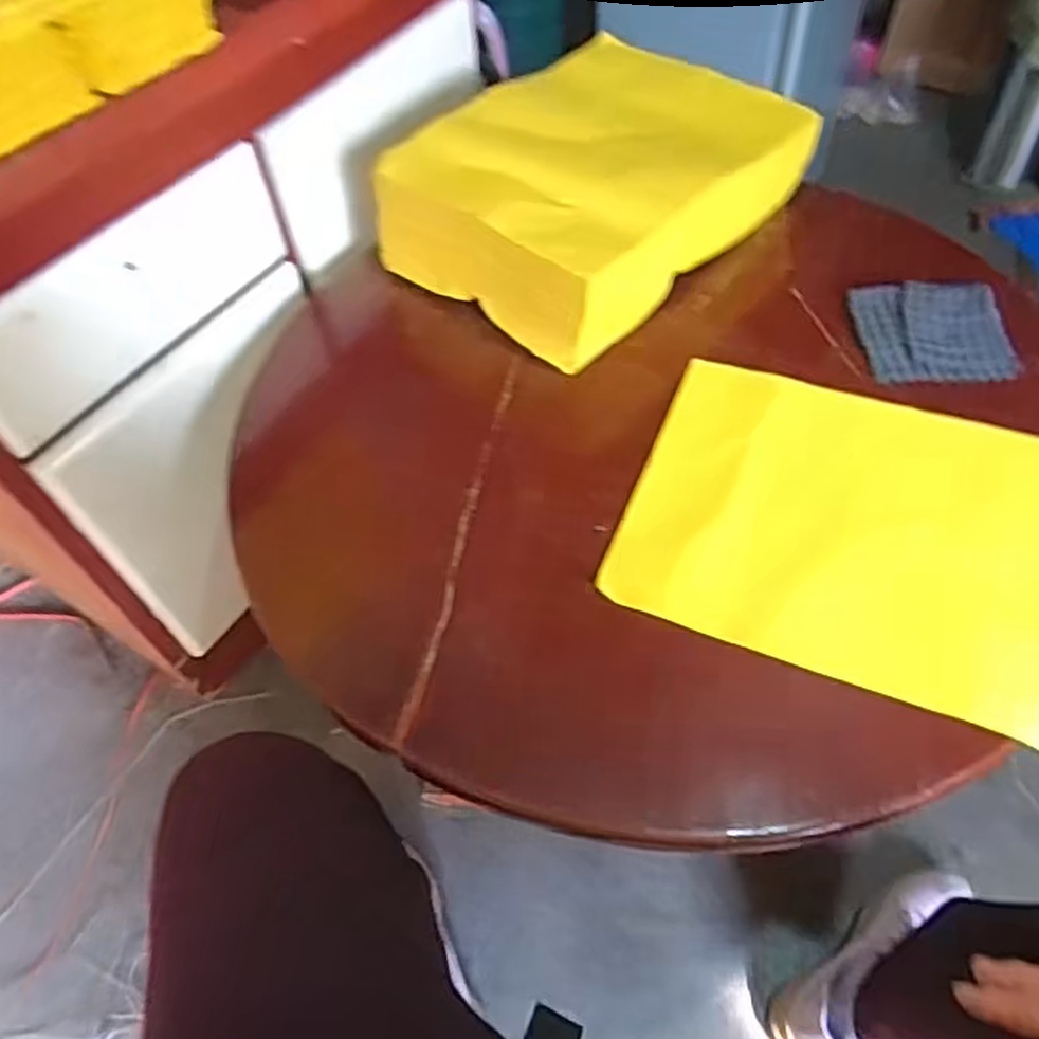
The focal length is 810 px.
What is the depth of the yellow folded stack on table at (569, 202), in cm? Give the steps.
Edge pixels: (381, 261), (820, 118)
Real size ≈ 46.2 cm
Size in pixels = sqrt((820 - 381)^2 + (261 - 118)^2) = 462 px
Distance from the camera = focal length * real size / size in pixels = 810 * 46.2 / 462 = 81.0 cm
